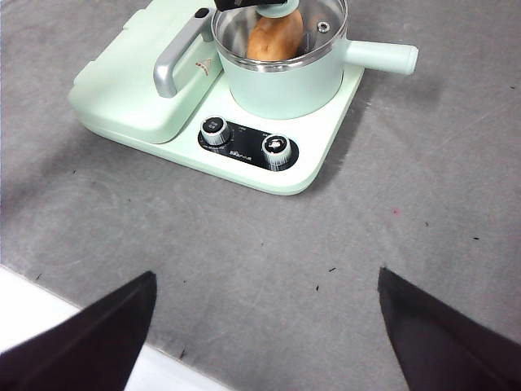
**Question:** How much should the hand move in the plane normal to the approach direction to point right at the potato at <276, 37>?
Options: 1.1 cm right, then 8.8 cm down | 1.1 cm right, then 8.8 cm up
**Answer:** 1.1 cm right, then 8.8 cm up

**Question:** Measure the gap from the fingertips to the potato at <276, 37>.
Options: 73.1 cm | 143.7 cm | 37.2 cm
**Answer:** 37.2 cm

